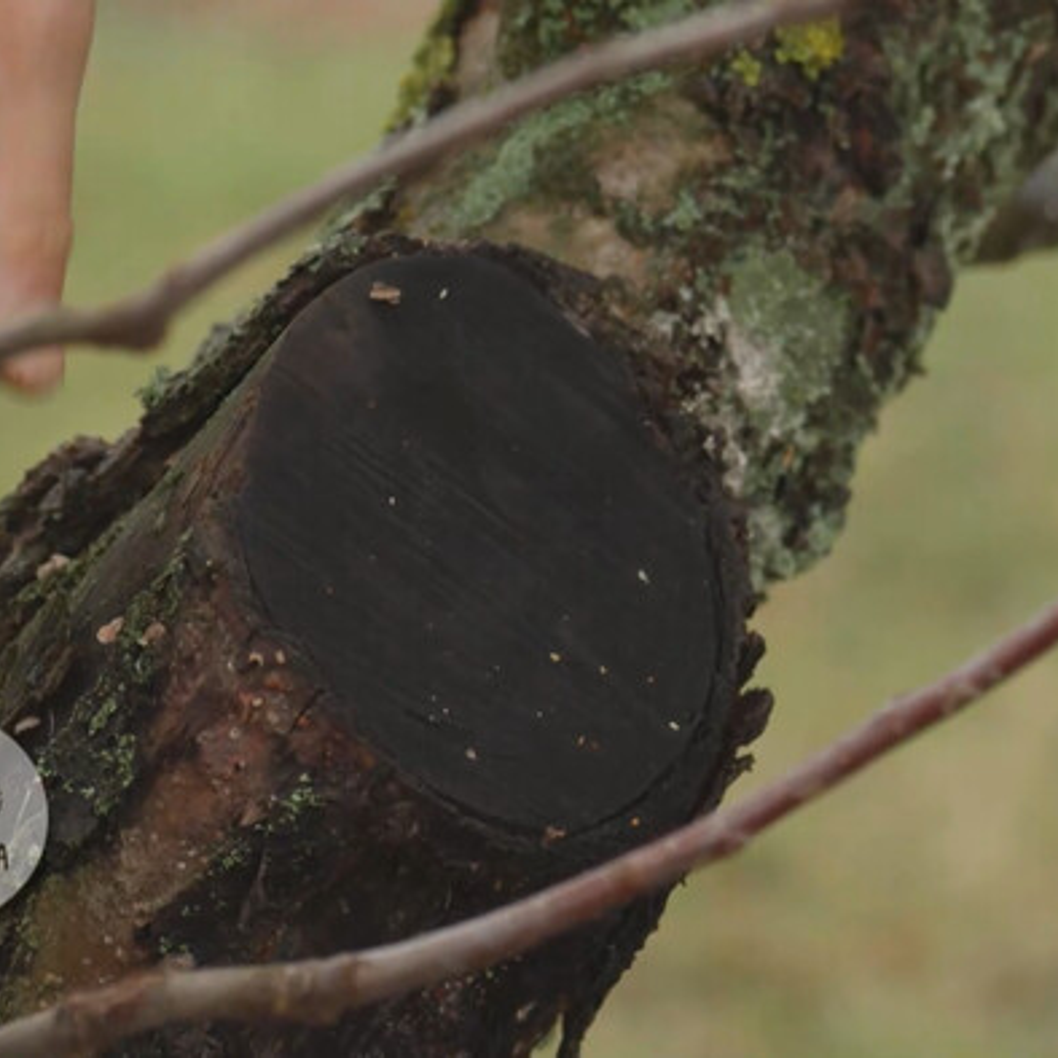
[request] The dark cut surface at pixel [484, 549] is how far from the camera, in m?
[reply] 0.598
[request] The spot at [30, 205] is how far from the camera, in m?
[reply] 0.565
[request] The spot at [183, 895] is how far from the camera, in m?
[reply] 0.597
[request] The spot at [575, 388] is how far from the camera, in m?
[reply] 0.610
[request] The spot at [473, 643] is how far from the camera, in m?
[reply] 0.593
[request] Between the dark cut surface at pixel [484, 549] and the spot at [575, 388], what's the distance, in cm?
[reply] 3.4
